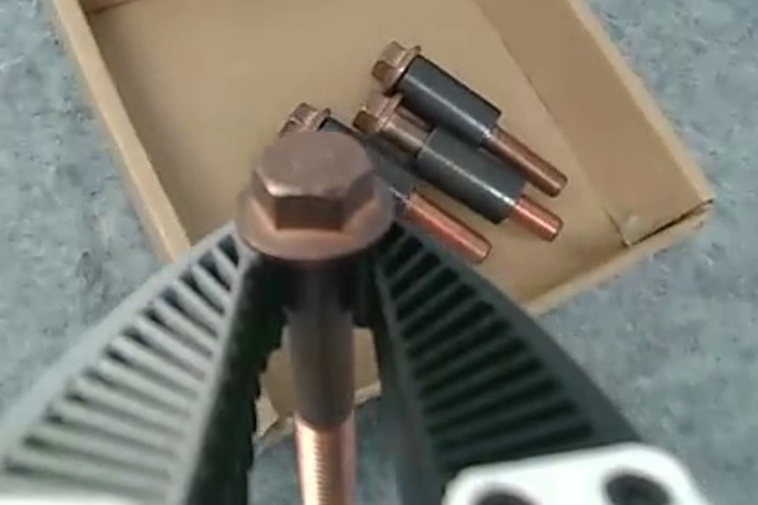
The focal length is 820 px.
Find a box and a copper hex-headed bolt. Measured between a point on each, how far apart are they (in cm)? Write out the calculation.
Box: at (211, 11), depth ~ 29.3 cm
Copper hex-headed bolt: at (431, 90), depth ~ 27.6 cm
Gap in the image plane ~ 8.2 cm
Depth gap = 29.3 - 27.6 = 1.7 cm
Straight-line distance = sqrt(gap in the image plane**2 + depth gap**2) = sqrt(8.2**2 + 1.7**2) = 8.4 cm
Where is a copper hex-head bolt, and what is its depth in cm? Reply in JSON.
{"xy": [314, 204], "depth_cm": 10.5}
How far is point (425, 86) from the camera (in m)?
0.276
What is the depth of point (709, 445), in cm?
24.8
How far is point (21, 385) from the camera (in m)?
0.216
